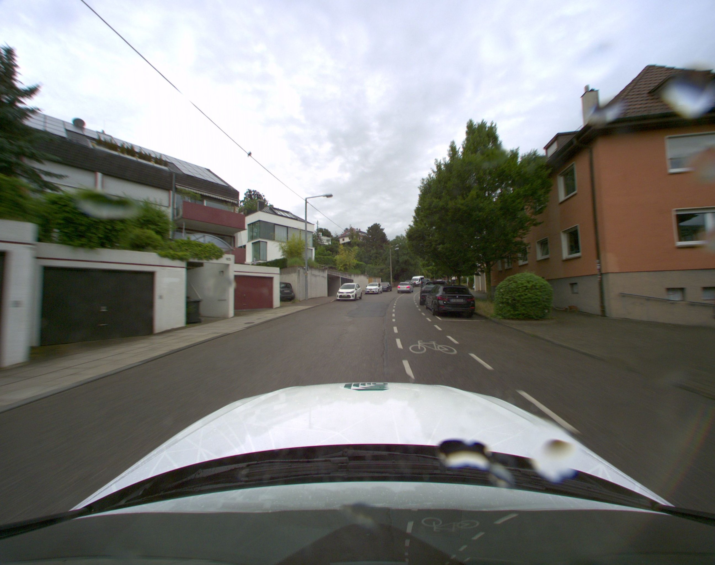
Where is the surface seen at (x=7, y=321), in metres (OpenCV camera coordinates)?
(-7.07, 0.80, 5.33)

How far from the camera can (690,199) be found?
10310mm

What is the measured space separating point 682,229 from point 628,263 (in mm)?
5466

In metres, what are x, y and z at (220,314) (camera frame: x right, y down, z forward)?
(-6.37, 1.47, 12.04)

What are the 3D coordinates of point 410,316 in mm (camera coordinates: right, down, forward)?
(2213, 1613, 12211)

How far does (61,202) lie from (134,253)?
2.08 meters

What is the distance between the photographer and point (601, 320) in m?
10.00

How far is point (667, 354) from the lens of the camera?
5.46 metres

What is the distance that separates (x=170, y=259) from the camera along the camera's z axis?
953 centimetres

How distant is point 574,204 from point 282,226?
3598 cm

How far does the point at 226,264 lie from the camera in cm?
1243

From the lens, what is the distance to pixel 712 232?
10.3 metres

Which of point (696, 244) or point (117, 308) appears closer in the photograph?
point (117, 308)

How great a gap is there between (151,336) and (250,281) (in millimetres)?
8913

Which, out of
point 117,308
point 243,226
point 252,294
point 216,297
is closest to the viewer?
point 117,308

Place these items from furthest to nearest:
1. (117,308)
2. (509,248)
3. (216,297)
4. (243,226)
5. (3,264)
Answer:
(243,226)
(216,297)
(509,248)
(117,308)
(3,264)

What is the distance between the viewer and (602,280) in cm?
1092

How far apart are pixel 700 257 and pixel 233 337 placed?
16.9 meters

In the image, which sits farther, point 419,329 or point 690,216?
point 690,216

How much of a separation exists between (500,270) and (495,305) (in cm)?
1211

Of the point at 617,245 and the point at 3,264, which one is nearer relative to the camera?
the point at 3,264

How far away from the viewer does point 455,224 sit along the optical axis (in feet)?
46.0

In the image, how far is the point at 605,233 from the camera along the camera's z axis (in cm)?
1072
